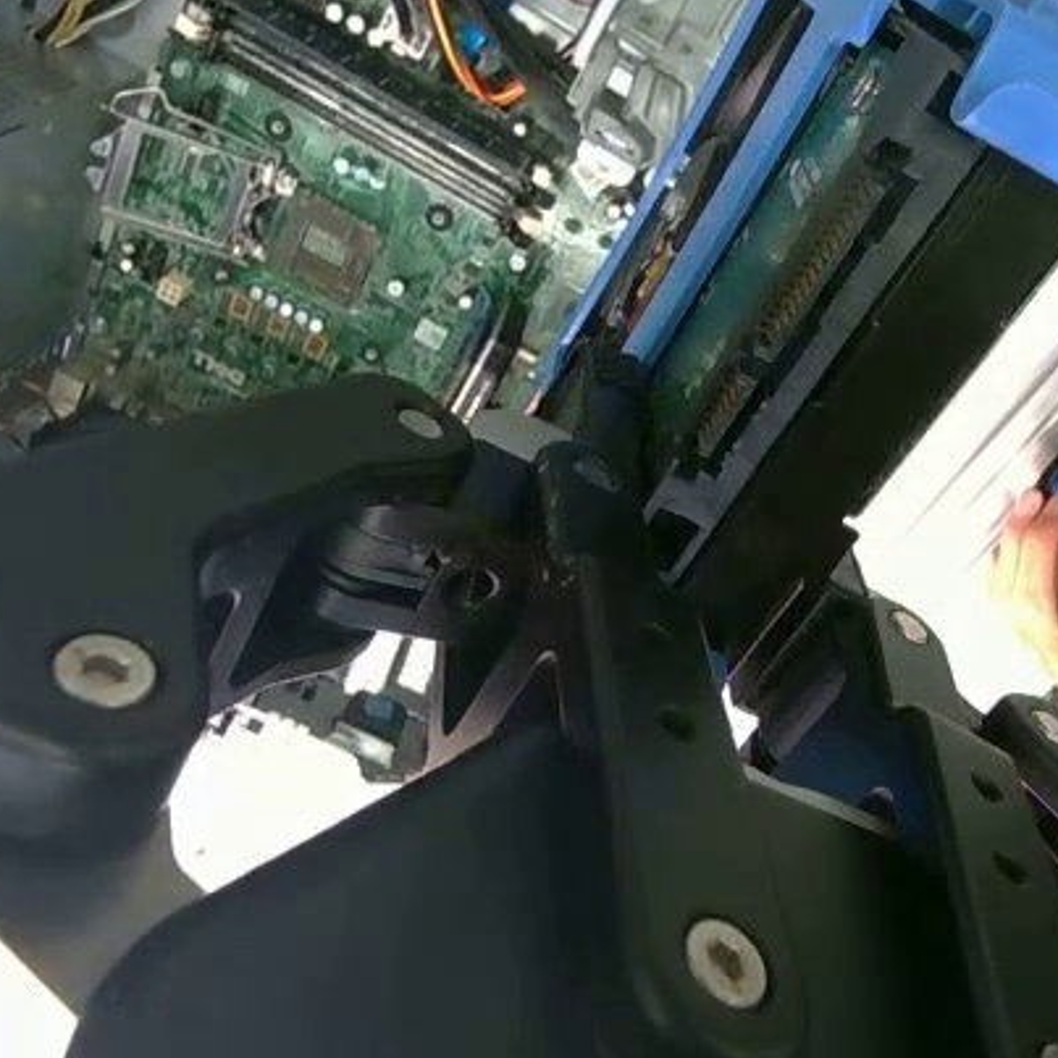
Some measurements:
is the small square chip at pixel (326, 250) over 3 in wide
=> no
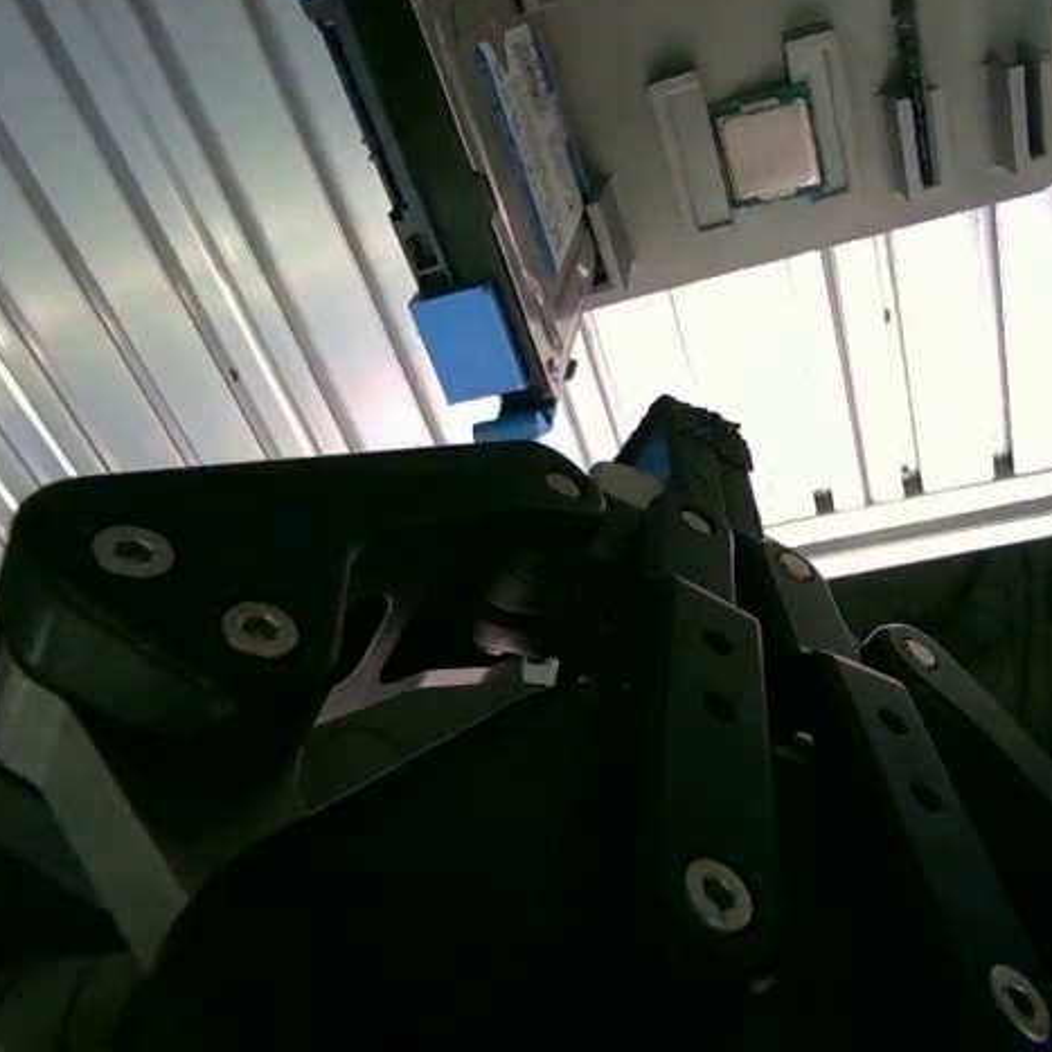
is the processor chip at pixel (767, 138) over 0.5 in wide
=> yes
